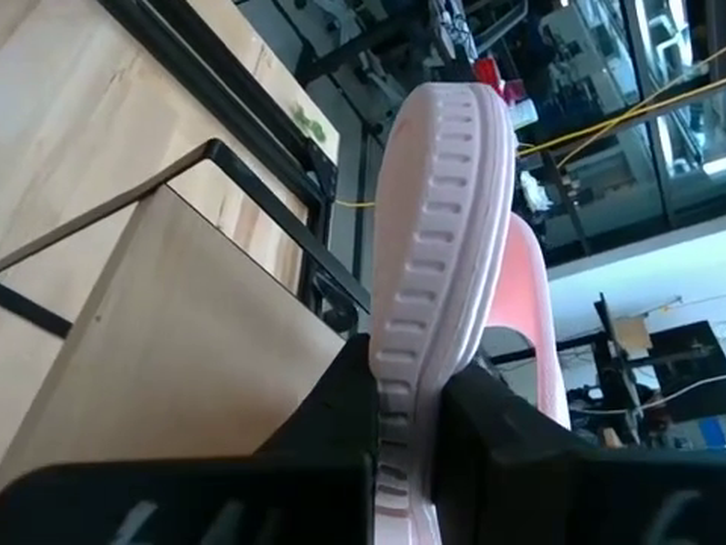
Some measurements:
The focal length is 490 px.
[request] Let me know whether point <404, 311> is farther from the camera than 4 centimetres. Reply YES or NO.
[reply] YES.
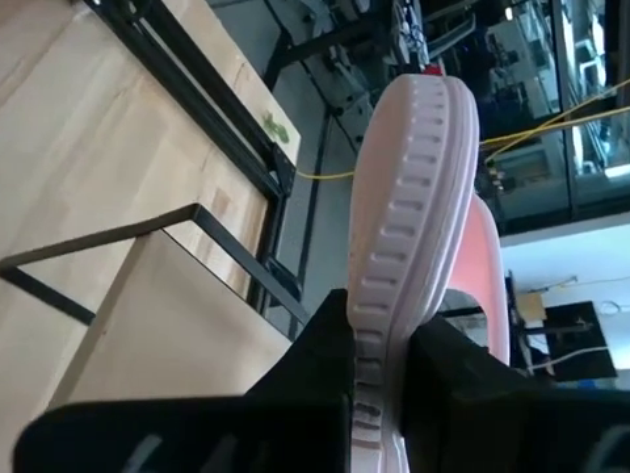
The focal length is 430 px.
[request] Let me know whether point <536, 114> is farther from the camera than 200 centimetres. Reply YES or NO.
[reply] YES.
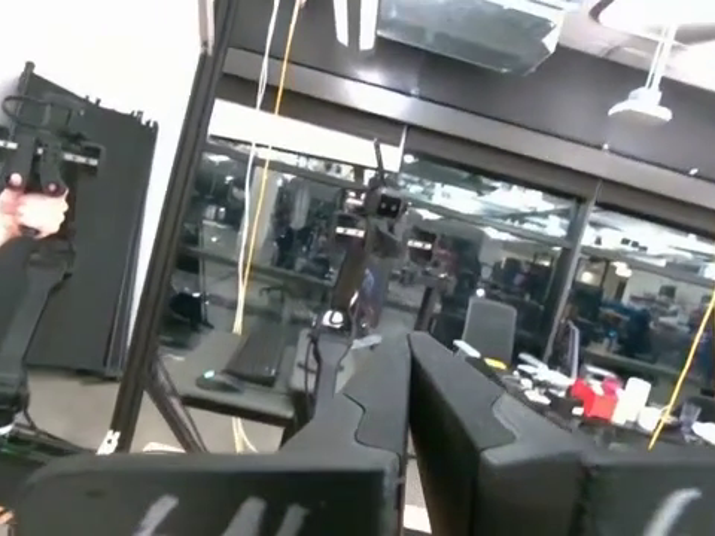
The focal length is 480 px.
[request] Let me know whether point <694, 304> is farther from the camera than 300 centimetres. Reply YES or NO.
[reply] YES.
